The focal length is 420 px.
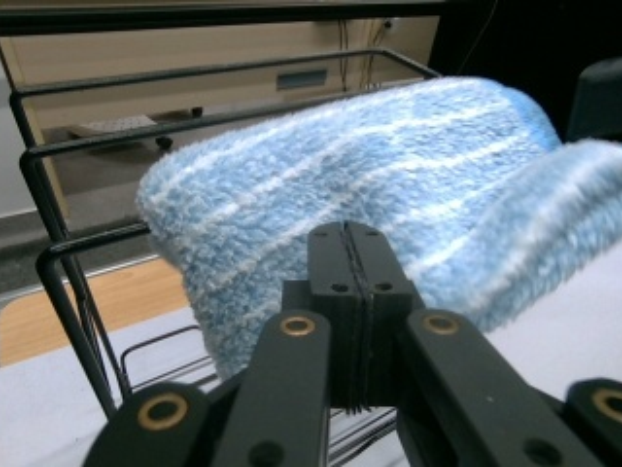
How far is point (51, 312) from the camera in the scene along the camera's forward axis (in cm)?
41.9

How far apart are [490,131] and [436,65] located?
4.868 feet

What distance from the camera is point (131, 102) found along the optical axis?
1293 millimetres

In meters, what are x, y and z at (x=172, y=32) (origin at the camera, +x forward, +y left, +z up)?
(1.238, 0.414, 0.599)

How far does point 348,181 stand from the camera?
107 millimetres

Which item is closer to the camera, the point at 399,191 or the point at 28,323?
the point at 399,191

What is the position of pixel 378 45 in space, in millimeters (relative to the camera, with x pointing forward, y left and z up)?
(1627, -257, 722)

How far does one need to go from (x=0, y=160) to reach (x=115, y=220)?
0.367 meters

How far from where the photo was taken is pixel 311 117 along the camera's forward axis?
0.392 ft

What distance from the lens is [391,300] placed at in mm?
73

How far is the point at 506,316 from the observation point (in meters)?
0.113

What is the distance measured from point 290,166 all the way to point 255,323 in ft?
0.128

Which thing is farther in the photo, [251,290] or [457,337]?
[251,290]

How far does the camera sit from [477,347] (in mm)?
61

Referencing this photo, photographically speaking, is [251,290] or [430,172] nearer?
[251,290]

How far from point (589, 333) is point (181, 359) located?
1.382ft

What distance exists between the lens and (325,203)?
103mm
